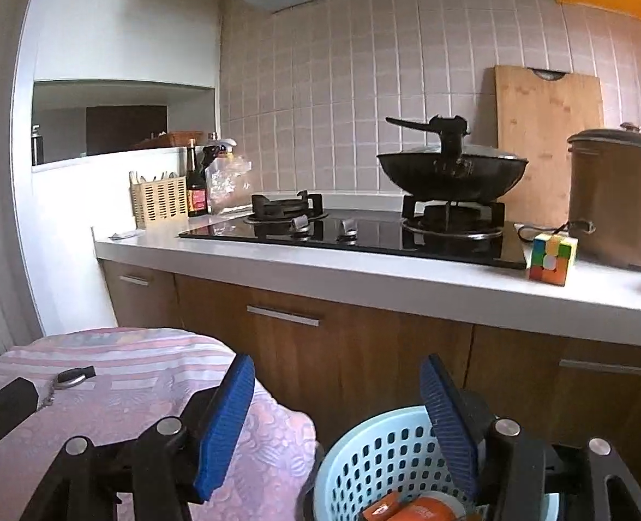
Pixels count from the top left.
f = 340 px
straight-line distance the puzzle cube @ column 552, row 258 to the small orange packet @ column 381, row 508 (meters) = 0.425
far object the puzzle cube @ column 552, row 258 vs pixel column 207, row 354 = pixel column 207, row 354
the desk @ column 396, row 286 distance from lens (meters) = 0.428
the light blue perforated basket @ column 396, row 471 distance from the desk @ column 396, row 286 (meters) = 0.273
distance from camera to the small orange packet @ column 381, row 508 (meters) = 0.389
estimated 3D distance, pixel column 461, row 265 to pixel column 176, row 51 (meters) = 1.215
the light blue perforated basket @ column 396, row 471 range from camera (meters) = 0.409
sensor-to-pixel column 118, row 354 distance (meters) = 0.445
